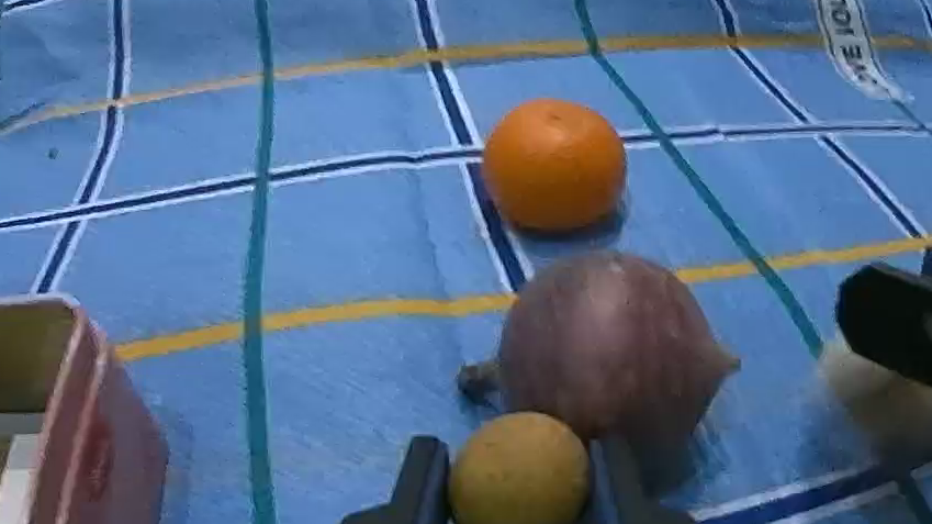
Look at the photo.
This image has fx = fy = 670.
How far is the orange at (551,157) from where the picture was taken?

Its depth is about 20.1 centimeters.

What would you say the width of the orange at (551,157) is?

Maybe 4.5 centimeters.

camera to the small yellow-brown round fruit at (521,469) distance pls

It's roughly 10.9 centimeters from the lens.

